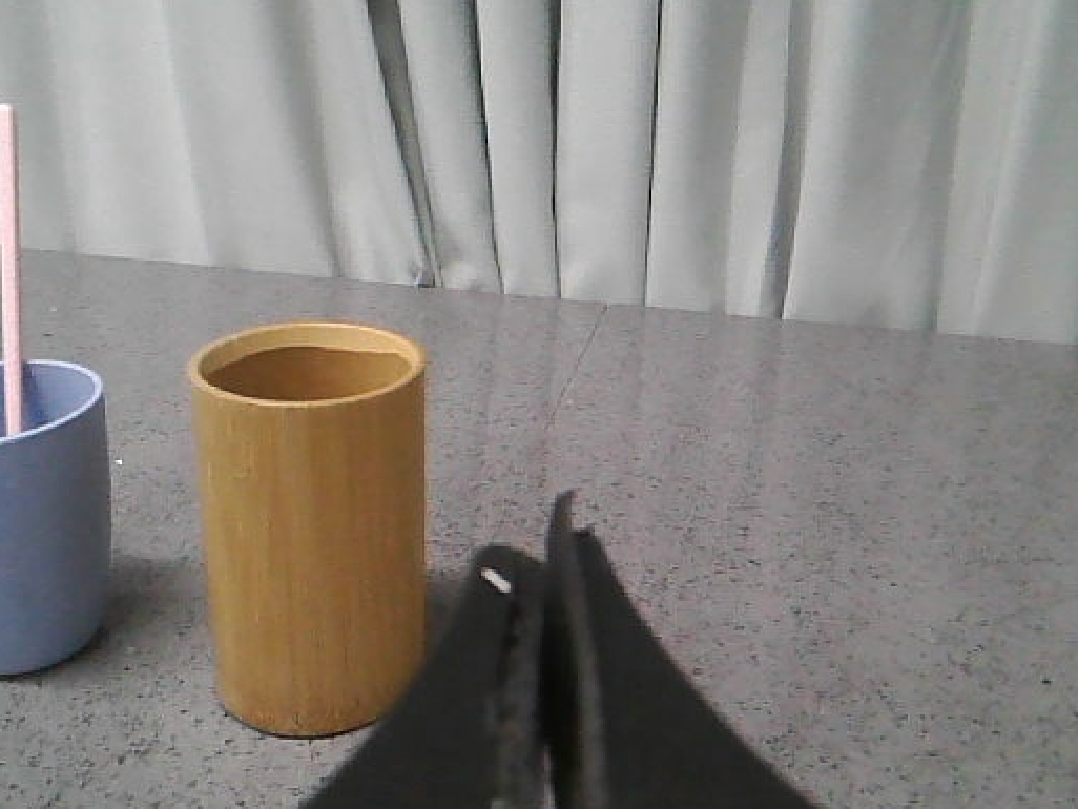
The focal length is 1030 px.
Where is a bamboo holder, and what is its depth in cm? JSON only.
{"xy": [309, 408], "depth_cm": 33.2}
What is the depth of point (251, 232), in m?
0.896
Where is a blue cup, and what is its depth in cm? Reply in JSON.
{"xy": [3, 513], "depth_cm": 36.8}
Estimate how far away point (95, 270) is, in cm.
89.0
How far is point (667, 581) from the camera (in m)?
0.471
